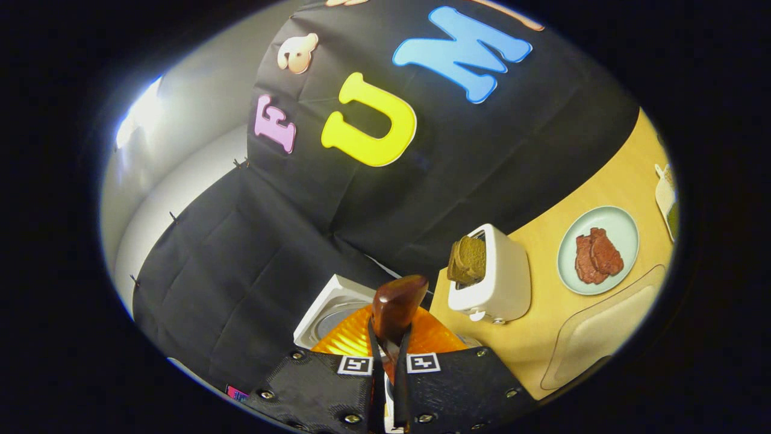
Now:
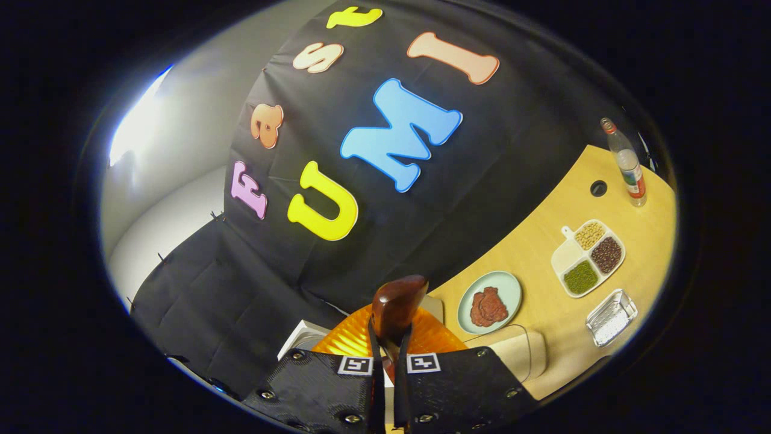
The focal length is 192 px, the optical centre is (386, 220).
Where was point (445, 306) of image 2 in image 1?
[530, 257]
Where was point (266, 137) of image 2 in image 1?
[296, 63]
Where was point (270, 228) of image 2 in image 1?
[299, 162]
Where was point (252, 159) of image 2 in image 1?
[279, 90]
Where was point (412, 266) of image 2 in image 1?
[480, 203]
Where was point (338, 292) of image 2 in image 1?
[380, 240]
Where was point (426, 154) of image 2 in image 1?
[502, 68]
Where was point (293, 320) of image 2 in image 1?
[322, 277]
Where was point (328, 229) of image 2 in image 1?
[375, 151]
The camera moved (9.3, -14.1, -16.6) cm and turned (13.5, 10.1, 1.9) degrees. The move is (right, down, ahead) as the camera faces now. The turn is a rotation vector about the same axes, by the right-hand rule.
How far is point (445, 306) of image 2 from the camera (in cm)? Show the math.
In image 1: (530, 257)
Lens distortion: too large to triangulate
Depth by eye ~ 59.5 cm
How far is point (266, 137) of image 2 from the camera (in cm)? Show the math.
In image 1: (296, 63)
Lens distortion: too large to triangulate
Depth by eye ~ 67.1 cm
